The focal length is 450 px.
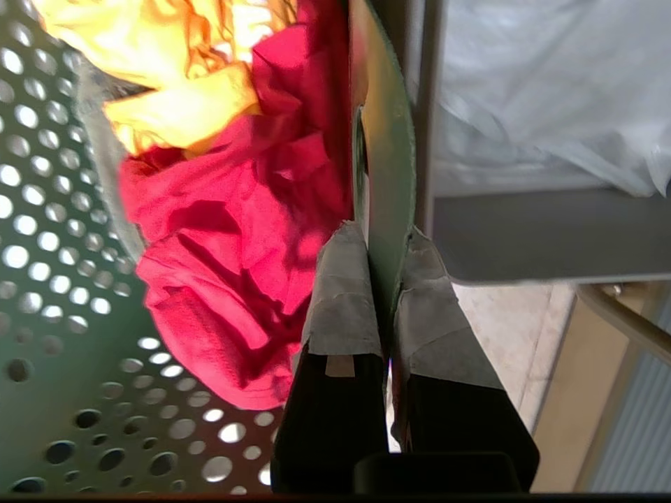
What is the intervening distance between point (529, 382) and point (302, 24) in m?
0.548

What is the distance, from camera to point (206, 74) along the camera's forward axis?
13.12 inches

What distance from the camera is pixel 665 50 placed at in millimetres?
317

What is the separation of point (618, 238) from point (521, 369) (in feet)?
1.191

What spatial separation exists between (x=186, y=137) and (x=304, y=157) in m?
0.098

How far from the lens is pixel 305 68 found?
0.342 m

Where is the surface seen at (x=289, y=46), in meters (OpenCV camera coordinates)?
(-0.036, -0.158, 0.346)

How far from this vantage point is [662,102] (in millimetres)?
316

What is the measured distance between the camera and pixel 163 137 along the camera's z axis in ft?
1.120

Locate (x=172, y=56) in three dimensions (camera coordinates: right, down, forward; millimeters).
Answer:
(-119, -143, 328)

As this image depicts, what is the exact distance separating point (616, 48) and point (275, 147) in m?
0.261

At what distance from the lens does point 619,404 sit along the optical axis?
537 mm

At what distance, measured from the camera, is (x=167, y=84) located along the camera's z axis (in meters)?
0.336

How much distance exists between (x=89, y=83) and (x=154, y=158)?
0.084 m

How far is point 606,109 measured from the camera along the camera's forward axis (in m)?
0.336

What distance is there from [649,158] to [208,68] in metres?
0.337

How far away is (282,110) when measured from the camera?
331mm

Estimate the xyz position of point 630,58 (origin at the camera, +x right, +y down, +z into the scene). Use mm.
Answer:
(216, -142, 326)
